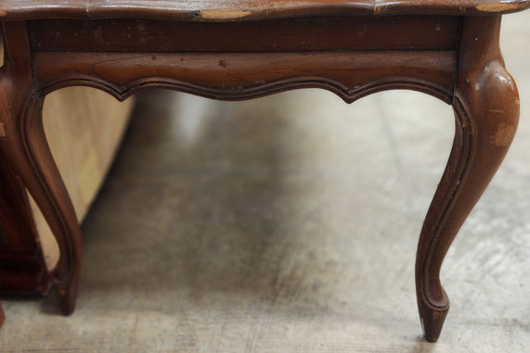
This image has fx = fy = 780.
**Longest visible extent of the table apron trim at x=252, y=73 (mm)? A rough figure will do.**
424 mm

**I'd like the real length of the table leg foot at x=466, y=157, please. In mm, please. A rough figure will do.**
327 mm

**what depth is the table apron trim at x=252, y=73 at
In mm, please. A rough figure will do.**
786 mm

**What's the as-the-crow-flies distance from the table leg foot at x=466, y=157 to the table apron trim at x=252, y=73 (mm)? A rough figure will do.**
234 mm

